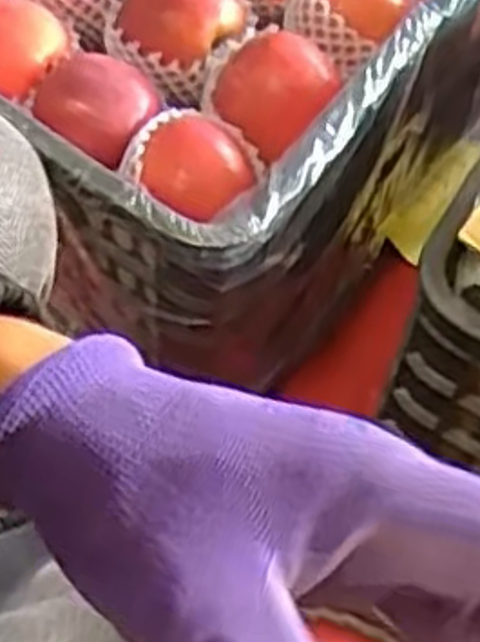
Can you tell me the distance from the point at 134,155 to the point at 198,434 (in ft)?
1.342

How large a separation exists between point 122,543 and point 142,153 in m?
0.429

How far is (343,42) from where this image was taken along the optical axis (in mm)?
735

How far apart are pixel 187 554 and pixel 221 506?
0.014 metres

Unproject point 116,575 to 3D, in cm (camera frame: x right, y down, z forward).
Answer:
(-2.9, 5.8, 26.6)

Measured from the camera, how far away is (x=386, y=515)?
0.267 meters

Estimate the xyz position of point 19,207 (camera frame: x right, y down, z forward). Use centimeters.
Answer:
(-8.4, -4.3, 41.4)

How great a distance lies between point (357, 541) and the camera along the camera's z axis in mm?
267

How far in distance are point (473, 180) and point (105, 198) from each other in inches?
8.46

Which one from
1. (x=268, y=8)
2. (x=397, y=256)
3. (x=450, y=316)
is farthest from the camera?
(x=397, y=256)

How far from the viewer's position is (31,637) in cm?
51.7

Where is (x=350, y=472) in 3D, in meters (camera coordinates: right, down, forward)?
(0.026, 0.035, 0.272)

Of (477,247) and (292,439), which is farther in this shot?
(477,247)

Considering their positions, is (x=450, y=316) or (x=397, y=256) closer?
(x=450, y=316)

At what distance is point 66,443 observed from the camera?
0.924 ft

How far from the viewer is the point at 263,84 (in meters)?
0.694

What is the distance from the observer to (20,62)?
2.295 feet

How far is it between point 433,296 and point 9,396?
367 millimetres

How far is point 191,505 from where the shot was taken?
268 mm

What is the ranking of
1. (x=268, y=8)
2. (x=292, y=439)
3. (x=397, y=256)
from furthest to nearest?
(x=397, y=256), (x=268, y=8), (x=292, y=439)

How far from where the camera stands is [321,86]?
2.264ft

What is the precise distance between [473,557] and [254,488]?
0.171 feet
